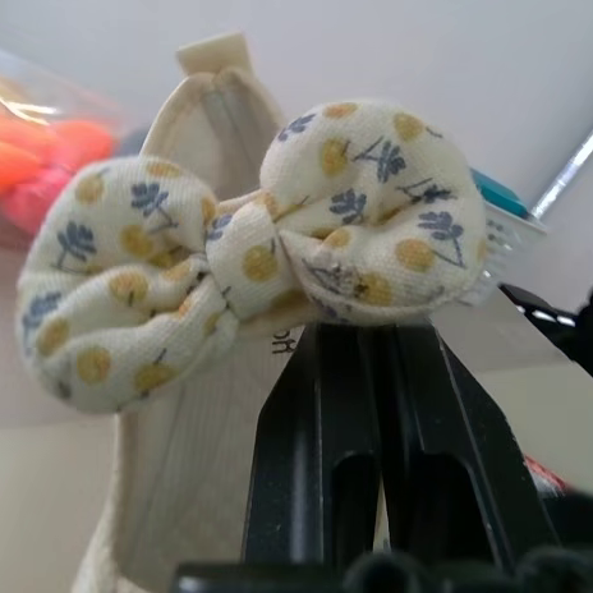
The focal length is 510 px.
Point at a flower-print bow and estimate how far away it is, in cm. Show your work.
Pixel: (147, 274)
Edge pixels: (18, 316), (468, 172)
Span in the image = √((468 − 18)² + (316 − 172)²) = 472 px
Physical span ≈ 6.5 cm
Depth = focal length × physical span ÷ span in the image = 510 × 6.5 ÷ 472 = 7.0 cm
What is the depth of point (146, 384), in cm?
6.6
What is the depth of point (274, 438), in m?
0.063
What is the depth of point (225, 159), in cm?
13.3
